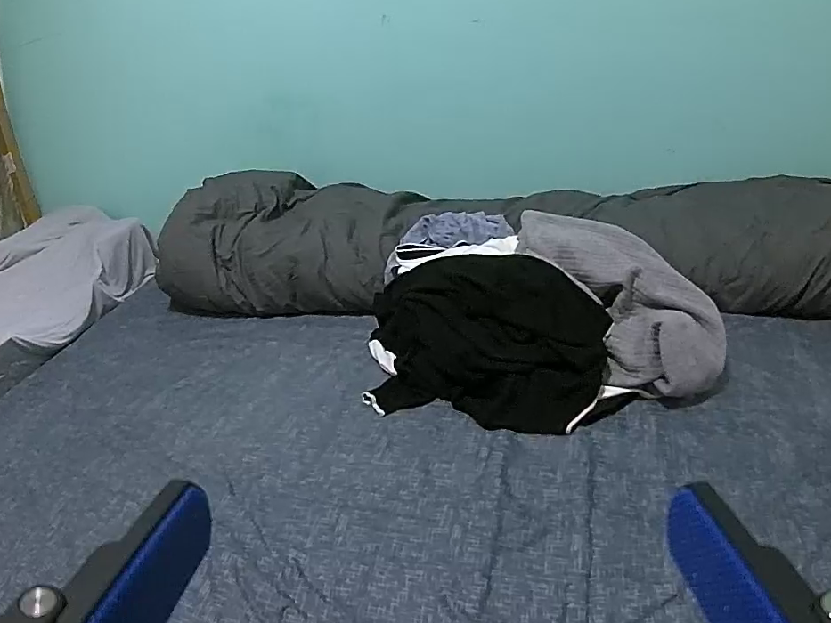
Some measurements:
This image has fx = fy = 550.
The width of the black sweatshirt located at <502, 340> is 27.3 cm.
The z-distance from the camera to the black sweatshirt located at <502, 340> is 82.2 cm.
